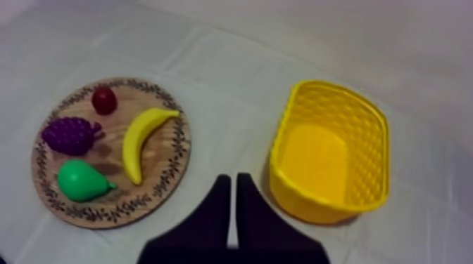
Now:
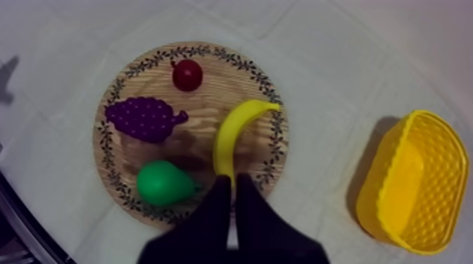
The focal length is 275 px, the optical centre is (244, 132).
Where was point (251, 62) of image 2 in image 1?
[156, 85]
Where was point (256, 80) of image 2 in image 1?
[160, 98]
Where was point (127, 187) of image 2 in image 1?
[54, 192]
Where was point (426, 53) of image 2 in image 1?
[326, 51]
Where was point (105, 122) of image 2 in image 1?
[42, 143]
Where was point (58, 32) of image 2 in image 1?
[13, 85]
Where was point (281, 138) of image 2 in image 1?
[184, 138]
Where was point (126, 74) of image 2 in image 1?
[59, 107]
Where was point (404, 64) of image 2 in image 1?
[307, 67]
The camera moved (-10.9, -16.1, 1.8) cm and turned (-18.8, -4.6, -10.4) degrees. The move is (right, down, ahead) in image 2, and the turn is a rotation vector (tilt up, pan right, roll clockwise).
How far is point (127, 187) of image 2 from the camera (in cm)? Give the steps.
Same point in image 1: (54, 192)
Lens distortion: too large to triangulate
Depth: about 36.8 cm
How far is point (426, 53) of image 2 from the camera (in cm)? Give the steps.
Same point in image 1: (326, 51)
Lens distortion: too large to triangulate
Depth: about 48.6 cm
